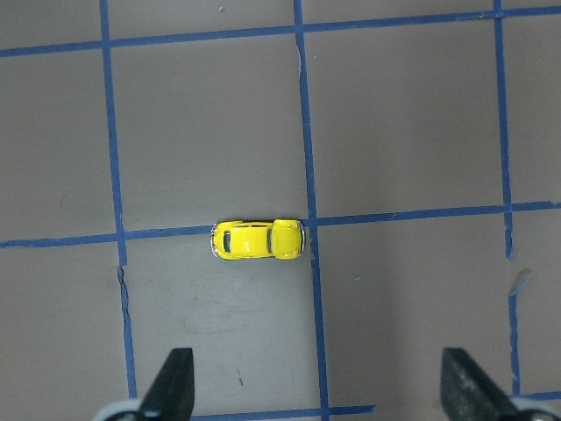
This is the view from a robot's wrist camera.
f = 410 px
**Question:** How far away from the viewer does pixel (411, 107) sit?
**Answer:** 499 mm

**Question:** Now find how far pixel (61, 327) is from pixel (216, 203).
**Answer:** 252 mm

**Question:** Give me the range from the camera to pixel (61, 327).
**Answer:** 512 mm

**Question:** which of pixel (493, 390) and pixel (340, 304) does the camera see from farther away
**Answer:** Pixel (340, 304)

